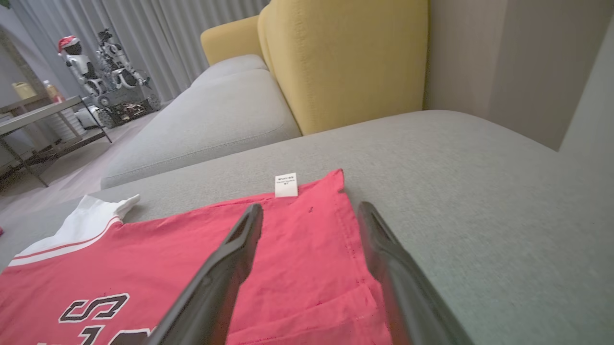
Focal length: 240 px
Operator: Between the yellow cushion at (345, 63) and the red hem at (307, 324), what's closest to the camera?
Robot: The red hem.
